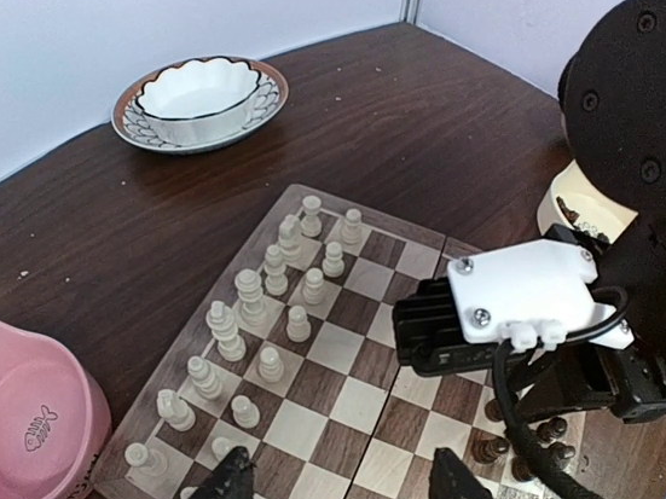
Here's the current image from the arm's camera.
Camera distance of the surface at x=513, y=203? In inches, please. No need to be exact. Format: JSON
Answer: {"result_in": 16}
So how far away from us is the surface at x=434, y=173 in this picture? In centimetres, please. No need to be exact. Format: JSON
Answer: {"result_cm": 42}
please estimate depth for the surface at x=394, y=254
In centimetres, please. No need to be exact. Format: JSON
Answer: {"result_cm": 31}
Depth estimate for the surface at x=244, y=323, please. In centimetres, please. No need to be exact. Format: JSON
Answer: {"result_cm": 27}
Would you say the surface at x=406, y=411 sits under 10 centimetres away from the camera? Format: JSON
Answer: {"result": false}
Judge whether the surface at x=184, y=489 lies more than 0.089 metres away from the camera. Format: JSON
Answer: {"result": true}
